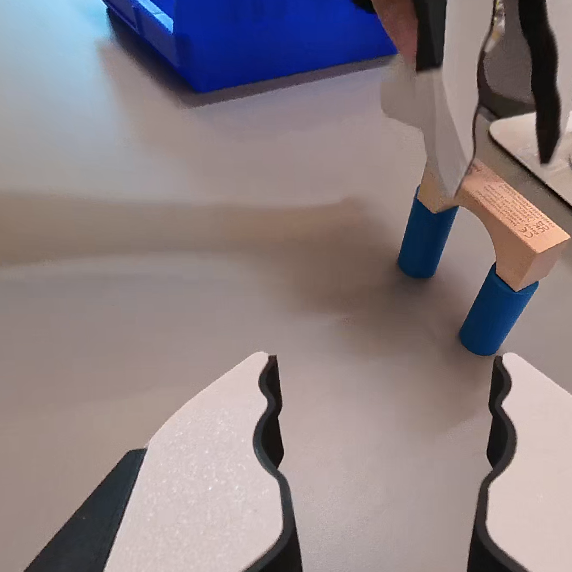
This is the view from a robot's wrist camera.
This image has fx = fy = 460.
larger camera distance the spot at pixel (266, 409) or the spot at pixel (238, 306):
The spot at pixel (238, 306).
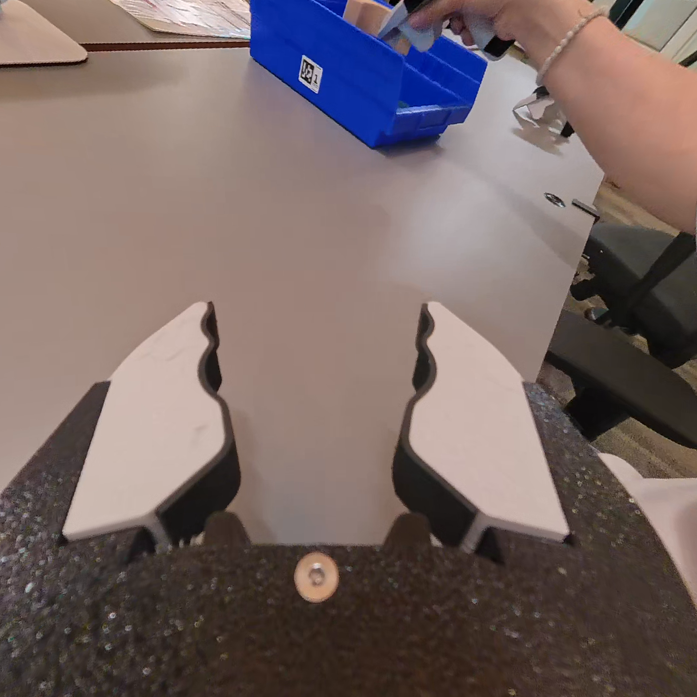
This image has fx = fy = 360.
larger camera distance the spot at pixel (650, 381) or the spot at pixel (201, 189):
The spot at pixel (650, 381).
